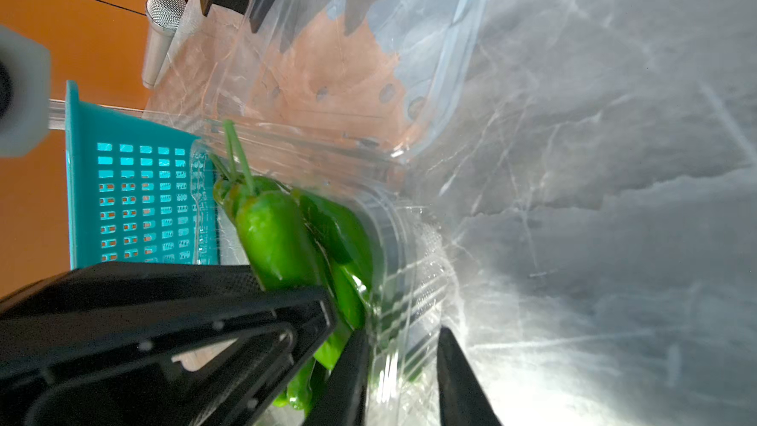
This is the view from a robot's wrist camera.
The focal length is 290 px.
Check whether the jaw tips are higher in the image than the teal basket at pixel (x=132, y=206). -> No.
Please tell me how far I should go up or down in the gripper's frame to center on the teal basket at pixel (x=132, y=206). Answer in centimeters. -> Down: 4.5 cm.
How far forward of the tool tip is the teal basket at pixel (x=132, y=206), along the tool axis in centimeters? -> Approximately 15.3 cm.
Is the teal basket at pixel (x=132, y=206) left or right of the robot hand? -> Left.
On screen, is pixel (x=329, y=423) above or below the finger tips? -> Below.
